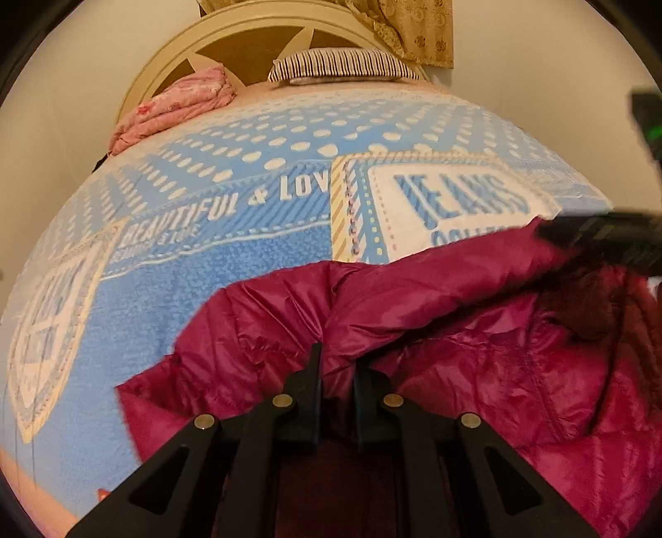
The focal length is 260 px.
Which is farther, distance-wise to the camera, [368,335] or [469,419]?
[368,335]

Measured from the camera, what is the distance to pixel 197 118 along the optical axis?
0.625 metres

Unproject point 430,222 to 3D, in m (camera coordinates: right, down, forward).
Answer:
(0.088, -0.057, 0.212)

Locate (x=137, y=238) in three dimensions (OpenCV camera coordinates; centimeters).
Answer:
(-22.8, -5.5, 23.1)

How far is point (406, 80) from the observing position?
0.866 m

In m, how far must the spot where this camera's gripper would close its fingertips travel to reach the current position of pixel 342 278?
0.039

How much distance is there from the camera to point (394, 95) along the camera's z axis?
584mm

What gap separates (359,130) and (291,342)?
378mm

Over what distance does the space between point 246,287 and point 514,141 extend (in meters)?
0.592

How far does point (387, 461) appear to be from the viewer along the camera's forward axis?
3.38 inches

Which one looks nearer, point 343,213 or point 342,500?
point 342,500

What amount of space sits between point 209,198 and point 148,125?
31.35 inches

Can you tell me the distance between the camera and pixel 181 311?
0.168 metres

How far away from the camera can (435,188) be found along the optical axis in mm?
249

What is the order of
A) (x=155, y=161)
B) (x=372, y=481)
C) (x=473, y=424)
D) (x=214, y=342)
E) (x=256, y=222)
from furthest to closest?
1. (x=155, y=161)
2. (x=256, y=222)
3. (x=214, y=342)
4. (x=372, y=481)
5. (x=473, y=424)

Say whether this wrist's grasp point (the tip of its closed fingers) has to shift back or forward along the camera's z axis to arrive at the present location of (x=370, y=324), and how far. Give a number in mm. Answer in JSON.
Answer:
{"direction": "back", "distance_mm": 32}

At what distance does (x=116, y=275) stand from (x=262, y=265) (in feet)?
0.569

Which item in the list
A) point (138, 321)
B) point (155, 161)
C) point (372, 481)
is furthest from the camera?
point (155, 161)

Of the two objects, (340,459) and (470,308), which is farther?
(470,308)

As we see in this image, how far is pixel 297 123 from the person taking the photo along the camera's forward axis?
1.347ft

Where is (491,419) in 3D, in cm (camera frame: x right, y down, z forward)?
(7.9, 6.6, 9.5)

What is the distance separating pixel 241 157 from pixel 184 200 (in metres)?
0.114

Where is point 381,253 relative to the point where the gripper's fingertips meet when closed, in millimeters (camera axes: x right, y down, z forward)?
(37, -59, 59)

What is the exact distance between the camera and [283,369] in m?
0.113

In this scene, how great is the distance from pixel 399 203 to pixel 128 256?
0.292 metres

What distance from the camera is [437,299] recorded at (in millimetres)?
105

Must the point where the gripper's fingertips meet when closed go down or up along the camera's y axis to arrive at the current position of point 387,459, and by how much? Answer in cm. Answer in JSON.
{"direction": "down", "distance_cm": 3.7}
